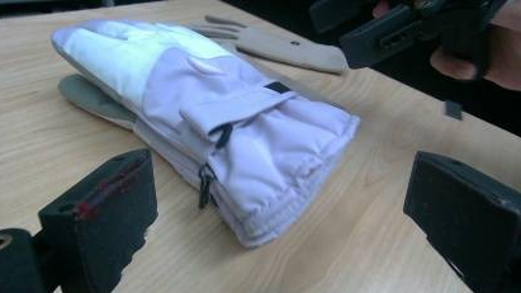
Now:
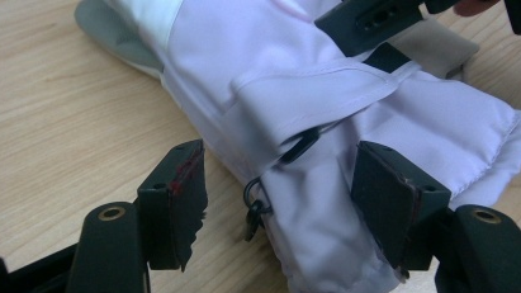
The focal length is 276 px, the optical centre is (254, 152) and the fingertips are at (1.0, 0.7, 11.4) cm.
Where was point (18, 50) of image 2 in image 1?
[4, 110]
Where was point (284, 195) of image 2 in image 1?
[219, 165]
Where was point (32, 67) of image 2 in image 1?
[19, 122]
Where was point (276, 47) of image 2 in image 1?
[208, 92]
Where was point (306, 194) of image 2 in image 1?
[230, 161]
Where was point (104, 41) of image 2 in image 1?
[85, 103]
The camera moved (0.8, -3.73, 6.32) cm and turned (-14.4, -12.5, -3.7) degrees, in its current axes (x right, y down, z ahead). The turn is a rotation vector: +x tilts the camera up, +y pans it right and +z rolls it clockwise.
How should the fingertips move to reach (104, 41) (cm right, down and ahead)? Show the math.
Same point in image 1: (85, 103)
Lens distortion: small
With the camera's turn undone = (85, 103) rotated by (14.4, 12.5, 3.7) degrees = (155, 27)
Disparity in x = 155 - 104 = 51 px
Pixels from centre = 155 - 254 = -99 px
Depth = (focal length × move right - pixels from centre × move ahead) / disparity = (276 × 0.8 - (-99) × 6.32) / 51 = (220.8 - (-625.68)) / 51 = 846.48 / 51 = 16.6 cm
Right of the camera = (x - centre x) × depth / focal length = (104 - 254) × 16.6 / 276 = -9.0 cm
Down from the camera = (y - centre y) × depth / focal length = (41 - 152) × 16.6 / 276 = -6.7 cm
Offset = (right, down, depth) - fingertips = (-9.0, -6.7, 16.6) - (1.0, 0.7, 11.4) = (-10.0, -7.4, 5.2) cm
Between the fingers? no
